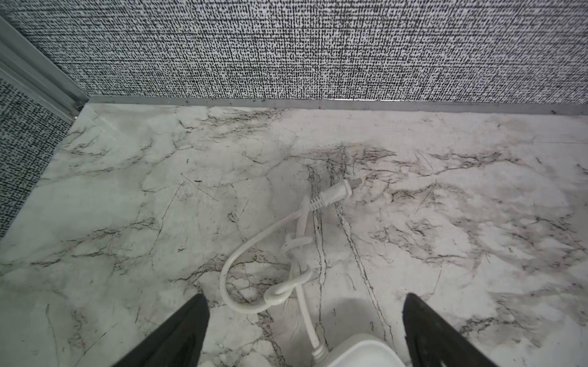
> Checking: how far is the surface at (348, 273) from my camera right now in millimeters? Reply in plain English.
The range from the camera to the surface at (348, 273) is 199 mm.
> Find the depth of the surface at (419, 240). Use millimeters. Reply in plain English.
Relative to the camera, the surface at (419, 240) sits at a depth of 209 mm.
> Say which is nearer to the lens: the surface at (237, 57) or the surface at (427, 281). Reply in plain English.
Of the surface at (427, 281) and the surface at (237, 57), the one nearer the lens is the surface at (427, 281).
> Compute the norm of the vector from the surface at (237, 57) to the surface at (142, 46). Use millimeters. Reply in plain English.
The estimated distance from the surface at (142, 46) to the surface at (237, 57) is 122 mm.
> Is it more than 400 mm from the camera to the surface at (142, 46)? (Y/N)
N
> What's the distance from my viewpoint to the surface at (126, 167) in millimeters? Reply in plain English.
The surface at (126, 167) has a depth from the camera of 254 mm.
